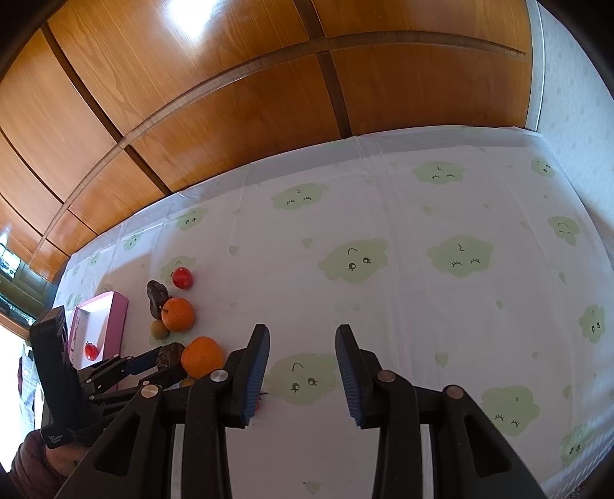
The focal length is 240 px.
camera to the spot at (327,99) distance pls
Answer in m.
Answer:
0.289 metres
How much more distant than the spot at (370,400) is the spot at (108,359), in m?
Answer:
0.124 metres
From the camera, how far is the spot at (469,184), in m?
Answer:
0.221 metres
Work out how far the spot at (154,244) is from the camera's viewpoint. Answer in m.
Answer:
0.348 metres
